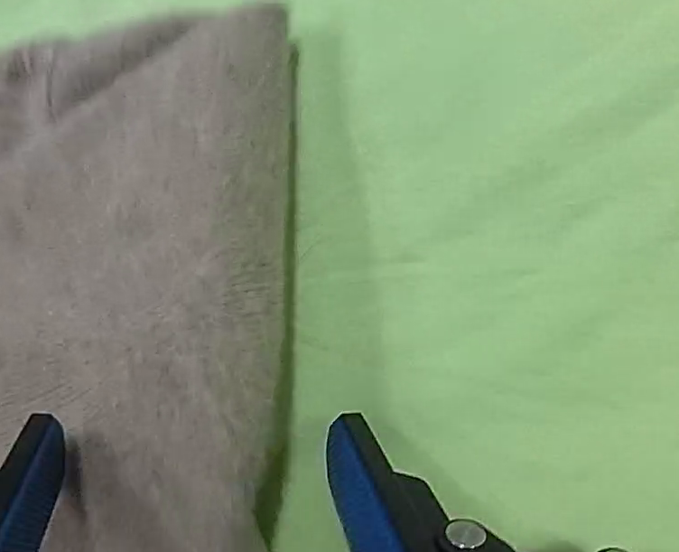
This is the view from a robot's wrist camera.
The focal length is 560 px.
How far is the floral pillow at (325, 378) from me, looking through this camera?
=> can't see any floral pillow
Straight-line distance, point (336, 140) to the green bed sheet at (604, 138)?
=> ~0.069 m
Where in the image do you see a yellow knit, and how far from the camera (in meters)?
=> yellow knit not visible
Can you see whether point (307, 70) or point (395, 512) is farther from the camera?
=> point (307, 70)
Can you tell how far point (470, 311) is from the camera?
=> ~0.117 m
